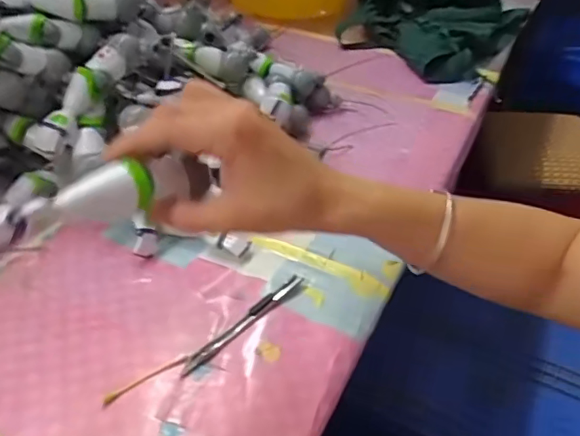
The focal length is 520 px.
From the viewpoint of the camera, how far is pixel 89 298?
1.591 ft

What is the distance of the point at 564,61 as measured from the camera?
142.3cm

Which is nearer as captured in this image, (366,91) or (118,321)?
(118,321)

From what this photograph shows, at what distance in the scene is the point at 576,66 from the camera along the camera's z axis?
4.617ft

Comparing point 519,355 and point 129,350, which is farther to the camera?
point 519,355

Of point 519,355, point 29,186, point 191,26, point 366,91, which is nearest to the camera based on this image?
point 29,186

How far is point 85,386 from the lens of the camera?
40.7 centimetres

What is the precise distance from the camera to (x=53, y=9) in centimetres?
57.9

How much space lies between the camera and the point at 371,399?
81.9 centimetres

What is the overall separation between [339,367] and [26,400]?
0.784 feet

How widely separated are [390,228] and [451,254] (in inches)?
2.19

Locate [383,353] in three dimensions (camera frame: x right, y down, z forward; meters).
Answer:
(0.163, 0.235, 0.869)

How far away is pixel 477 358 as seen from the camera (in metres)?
0.882

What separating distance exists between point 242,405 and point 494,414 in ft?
1.949

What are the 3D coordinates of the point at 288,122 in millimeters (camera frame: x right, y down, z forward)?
(1, -118, 671)

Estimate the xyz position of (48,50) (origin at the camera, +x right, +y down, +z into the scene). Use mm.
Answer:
(-241, -167, 565)

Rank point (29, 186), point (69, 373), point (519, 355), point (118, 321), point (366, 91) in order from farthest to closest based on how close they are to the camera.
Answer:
point (519, 355) > point (366, 91) > point (29, 186) > point (118, 321) > point (69, 373)

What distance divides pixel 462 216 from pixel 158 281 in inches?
11.26

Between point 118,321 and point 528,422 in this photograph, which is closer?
point 118,321

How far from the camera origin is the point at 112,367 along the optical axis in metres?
0.422

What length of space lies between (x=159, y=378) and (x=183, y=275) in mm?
111

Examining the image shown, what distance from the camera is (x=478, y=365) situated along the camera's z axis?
2.866 ft

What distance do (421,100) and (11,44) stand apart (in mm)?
517
